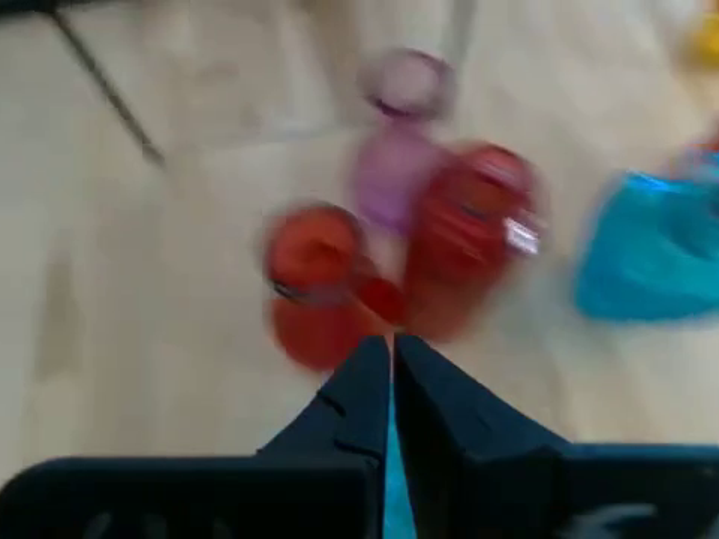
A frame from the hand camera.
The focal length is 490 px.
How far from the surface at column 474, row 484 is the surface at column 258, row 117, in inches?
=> 15.0
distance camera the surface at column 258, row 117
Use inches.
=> 15.5
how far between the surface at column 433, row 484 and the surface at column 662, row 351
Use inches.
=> 12.2
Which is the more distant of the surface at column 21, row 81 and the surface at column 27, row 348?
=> surface at column 21, row 81
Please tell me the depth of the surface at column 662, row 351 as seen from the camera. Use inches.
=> 12.6
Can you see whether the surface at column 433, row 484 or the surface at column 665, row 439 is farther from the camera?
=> surface at column 665, row 439
